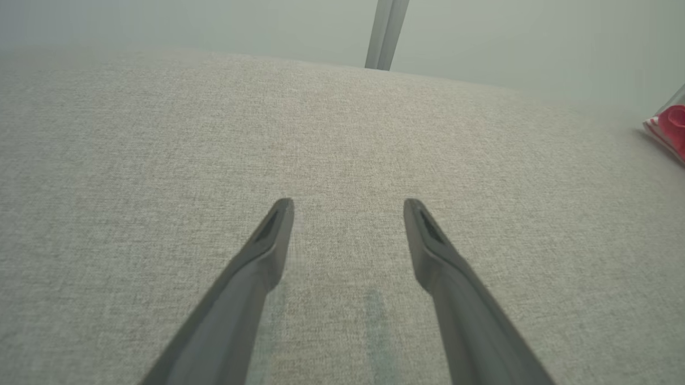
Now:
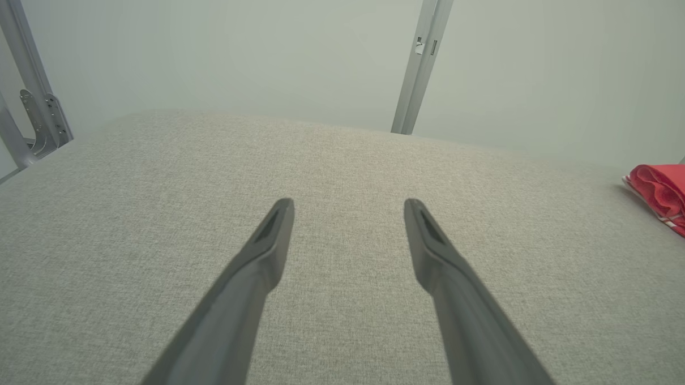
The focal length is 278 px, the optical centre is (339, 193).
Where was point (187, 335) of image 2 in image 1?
on the gripper
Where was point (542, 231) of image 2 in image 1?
[581, 202]
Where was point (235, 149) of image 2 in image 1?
[123, 100]
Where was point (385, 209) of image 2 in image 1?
[365, 187]
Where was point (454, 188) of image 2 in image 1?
[460, 145]
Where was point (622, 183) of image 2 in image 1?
[642, 127]
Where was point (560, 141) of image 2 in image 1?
[553, 77]
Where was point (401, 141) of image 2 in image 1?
[381, 79]
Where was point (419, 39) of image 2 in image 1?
out of view
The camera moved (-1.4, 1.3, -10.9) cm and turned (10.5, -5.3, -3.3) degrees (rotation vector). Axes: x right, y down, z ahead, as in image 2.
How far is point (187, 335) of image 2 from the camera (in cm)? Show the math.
Same point in image 1: it moves with the camera, so can't triangulate
Estimated depth ≈ 6.0 cm
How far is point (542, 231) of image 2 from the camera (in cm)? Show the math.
Same point in image 1: (581, 202)
Lens distortion: too large to triangulate
Estimated depth ≈ 29.2 cm
